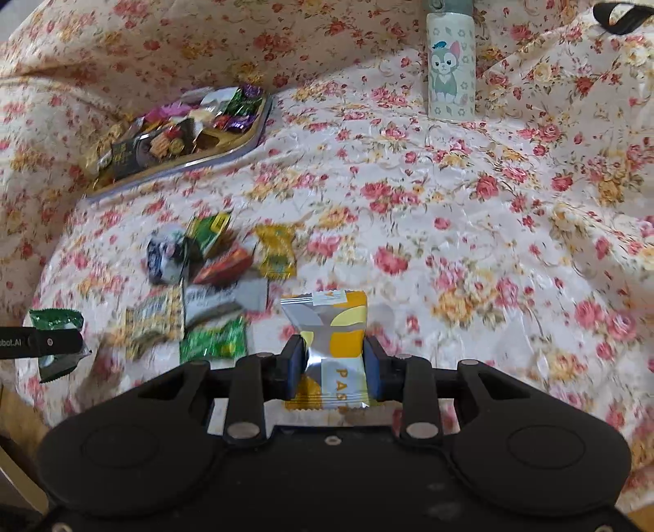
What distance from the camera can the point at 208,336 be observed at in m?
0.206

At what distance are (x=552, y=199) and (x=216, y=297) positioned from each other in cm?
29.8

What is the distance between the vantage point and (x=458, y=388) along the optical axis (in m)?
0.081

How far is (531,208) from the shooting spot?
0.236 metres

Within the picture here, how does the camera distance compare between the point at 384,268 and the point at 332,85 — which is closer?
the point at 384,268

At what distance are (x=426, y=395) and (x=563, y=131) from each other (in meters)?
0.352

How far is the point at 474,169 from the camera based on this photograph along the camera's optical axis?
28.2 cm

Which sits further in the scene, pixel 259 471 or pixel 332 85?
pixel 332 85

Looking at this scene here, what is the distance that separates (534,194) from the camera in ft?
0.759

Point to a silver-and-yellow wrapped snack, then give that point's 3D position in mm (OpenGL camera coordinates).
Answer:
(333, 327), at (-1, -28, -144)

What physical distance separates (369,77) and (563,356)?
43.7 cm

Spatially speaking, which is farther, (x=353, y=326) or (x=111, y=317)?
(x=111, y=317)

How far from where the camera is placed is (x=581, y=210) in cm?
21.3

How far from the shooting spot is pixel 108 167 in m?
0.348

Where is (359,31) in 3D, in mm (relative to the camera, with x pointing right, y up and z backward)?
(36, 344, -346)

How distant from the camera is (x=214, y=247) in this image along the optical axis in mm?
248

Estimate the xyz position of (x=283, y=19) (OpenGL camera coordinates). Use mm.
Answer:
(-71, 344, -314)

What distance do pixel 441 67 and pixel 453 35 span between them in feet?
0.159
